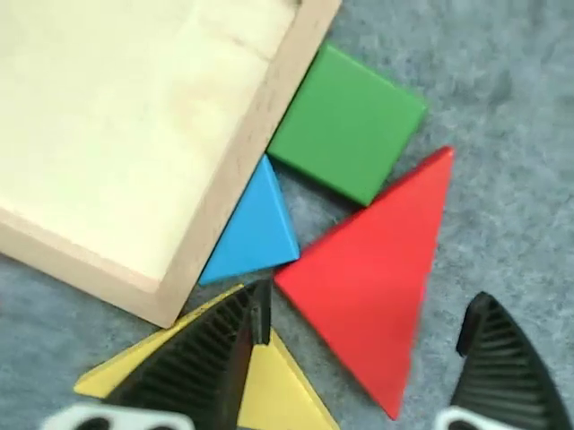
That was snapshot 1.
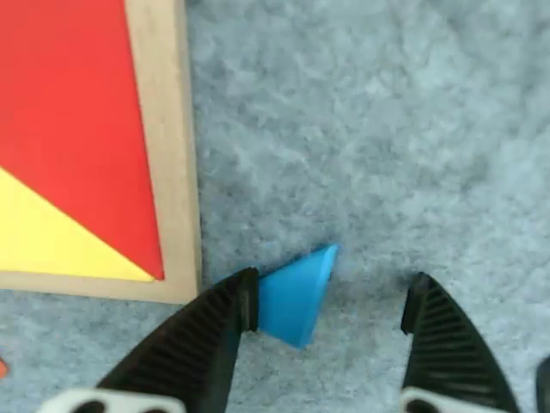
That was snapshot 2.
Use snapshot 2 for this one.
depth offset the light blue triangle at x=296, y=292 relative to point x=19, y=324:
-3.0 centimeters.
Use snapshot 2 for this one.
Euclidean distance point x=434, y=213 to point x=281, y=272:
4.6 centimeters.
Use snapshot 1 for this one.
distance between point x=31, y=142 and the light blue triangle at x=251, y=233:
7.1 centimeters.
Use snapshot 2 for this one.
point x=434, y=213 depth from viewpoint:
10.6 centimeters.
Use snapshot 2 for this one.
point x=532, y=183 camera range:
9.9 centimeters.
